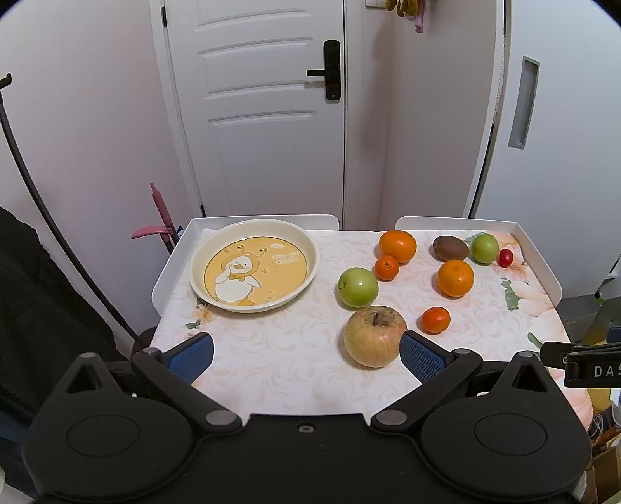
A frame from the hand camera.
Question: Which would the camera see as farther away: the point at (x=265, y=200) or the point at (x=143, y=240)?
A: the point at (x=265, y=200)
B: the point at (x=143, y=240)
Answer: A

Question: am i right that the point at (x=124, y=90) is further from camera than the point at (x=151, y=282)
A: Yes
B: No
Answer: B

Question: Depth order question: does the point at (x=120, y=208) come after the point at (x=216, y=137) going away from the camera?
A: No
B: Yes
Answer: A

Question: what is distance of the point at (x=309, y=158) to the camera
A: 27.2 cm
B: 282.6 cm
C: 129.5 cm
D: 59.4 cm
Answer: C

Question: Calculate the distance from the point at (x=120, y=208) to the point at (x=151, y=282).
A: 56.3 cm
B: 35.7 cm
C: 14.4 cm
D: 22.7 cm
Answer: B

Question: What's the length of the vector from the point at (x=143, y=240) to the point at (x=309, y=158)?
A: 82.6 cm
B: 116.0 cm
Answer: A

